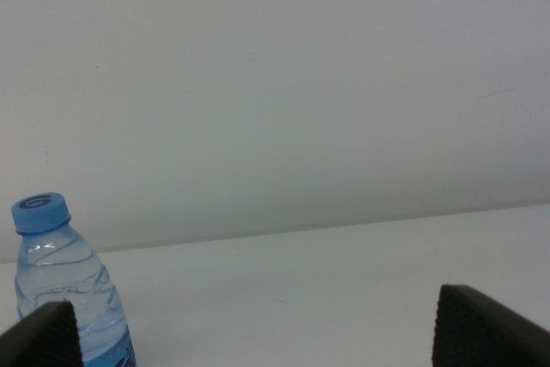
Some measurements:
The distance from the fingertips to the bottle is 23.6 centimeters.
From the end effector fingertips to the blue cap it is 24.6 centimeters.
